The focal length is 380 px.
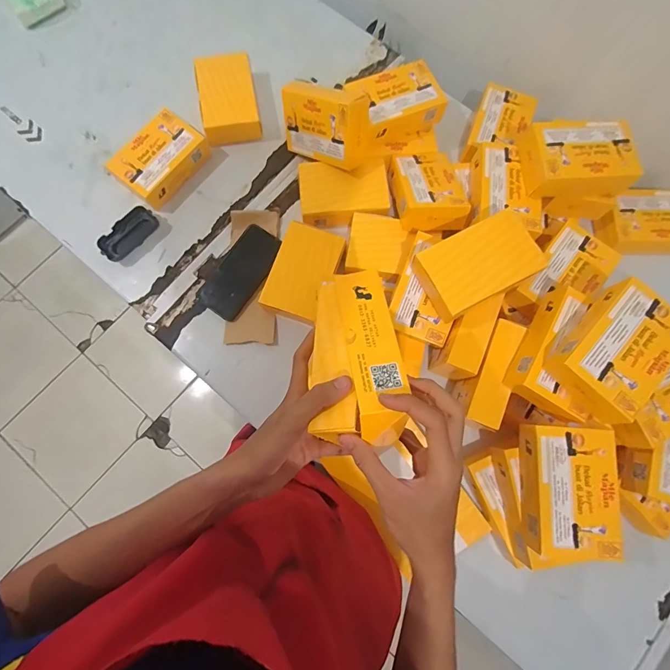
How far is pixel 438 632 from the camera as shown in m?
0.313

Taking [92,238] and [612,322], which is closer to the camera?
[612,322]

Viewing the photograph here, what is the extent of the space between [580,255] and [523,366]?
9.48 inches

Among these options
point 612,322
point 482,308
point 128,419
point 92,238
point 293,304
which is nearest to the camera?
point 612,322

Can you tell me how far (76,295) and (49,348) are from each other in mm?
250

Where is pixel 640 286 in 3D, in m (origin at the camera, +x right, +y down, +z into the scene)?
(0.396, -0.063, 0.487)

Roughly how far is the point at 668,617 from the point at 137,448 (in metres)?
1.574

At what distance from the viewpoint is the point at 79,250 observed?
70.4 cm

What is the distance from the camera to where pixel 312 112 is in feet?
2.094

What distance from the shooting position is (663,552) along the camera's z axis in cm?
62.1

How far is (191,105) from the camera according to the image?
32.46 inches

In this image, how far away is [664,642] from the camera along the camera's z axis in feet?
1.857

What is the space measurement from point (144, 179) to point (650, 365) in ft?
2.704

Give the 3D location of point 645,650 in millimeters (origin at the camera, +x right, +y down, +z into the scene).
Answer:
(472, 480, 572)

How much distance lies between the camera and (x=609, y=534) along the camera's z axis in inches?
18.15

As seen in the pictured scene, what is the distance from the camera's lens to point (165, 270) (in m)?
0.692

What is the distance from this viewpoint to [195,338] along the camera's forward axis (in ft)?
2.193

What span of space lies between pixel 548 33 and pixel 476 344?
68.9 cm

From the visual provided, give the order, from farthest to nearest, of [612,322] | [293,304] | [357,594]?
1. [293,304]
2. [612,322]
3. [357,594]

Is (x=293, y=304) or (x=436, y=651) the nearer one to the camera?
(x=436, y=651)

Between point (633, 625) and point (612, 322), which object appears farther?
point (633, 625)

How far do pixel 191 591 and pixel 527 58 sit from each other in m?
1.057

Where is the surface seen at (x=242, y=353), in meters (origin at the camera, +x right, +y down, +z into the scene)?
(-0.162, 0.032, 0.658)
